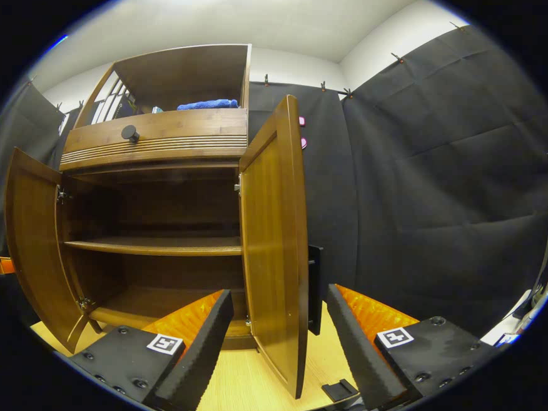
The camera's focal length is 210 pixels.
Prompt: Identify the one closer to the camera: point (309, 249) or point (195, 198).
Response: point (309, 249)

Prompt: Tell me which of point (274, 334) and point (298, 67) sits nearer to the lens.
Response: point (274, 334)

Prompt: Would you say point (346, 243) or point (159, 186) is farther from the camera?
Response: point (346, 243)

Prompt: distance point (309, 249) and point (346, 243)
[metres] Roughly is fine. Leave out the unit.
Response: 0.92

